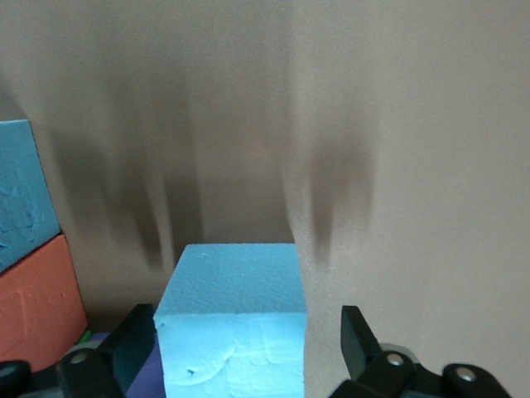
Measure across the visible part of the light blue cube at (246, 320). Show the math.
True size ≈ 5.5 cm
Opposite edges: (154, 320), (305, 320)
Size in the image = 305 - 154 = 151 px
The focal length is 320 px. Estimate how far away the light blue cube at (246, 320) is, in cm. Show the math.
Distance from the camera = focal length * true size / size in the image = 320 * 5.5 / 151 = 11.7 cm
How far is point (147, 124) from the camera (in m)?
0.152
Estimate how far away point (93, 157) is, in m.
0.158
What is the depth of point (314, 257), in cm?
17.6
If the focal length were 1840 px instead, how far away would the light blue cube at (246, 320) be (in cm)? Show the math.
Distance from the camera = focal length * true size / size in the image = 1840 * 5.5 / 151 = 67.0 cm
